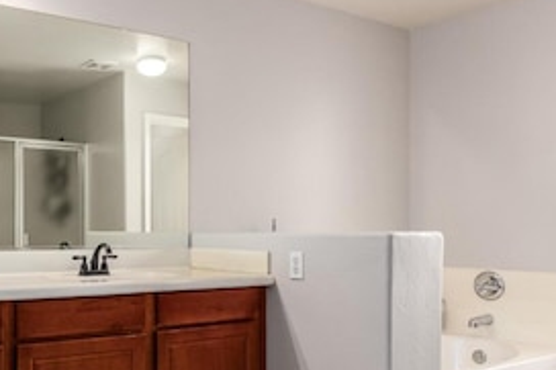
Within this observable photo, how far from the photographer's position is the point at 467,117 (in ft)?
14.7

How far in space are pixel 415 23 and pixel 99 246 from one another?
9.16 feet

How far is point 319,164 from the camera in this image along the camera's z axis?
13.6 ft

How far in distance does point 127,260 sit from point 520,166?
2430mm

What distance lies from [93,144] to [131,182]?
0.91ft

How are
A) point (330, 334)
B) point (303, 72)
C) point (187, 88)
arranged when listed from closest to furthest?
point (330, 334)
point (187, 88)
point (303, 72)

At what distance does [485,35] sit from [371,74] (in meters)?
0.69

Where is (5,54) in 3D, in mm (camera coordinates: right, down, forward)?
(-1208, -587, 2735)

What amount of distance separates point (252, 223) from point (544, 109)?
5.85ft

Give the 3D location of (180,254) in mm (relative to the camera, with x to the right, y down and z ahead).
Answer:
(-510, 361, 3332)

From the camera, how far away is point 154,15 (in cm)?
330

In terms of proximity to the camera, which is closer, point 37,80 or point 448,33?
point 37,80

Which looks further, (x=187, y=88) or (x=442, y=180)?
(x=442, y=180)

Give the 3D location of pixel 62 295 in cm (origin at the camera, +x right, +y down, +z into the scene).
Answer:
(-76, 39, 219)

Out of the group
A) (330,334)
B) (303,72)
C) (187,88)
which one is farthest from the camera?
(303,72)

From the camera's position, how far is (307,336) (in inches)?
109

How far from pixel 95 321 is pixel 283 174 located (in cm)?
183

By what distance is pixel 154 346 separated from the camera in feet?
8.18

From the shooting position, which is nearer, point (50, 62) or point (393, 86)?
point (50, 62)

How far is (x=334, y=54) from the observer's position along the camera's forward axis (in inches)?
169

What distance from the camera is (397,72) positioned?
186 inches

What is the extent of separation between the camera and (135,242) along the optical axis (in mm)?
3154

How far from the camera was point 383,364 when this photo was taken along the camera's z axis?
2.52 meters
